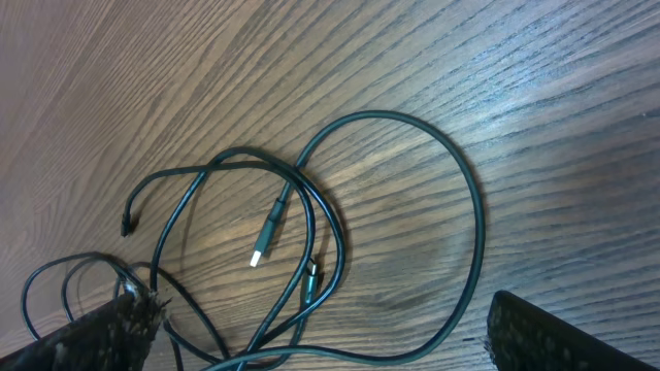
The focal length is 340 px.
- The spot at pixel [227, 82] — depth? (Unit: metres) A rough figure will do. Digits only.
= 0.22
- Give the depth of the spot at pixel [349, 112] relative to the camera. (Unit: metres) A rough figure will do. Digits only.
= 0.18
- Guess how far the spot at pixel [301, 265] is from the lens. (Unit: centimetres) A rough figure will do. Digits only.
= 20
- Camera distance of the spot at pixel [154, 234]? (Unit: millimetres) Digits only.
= 297
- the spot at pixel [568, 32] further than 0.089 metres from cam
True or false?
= true
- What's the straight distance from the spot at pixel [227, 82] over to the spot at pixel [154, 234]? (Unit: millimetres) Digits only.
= 160
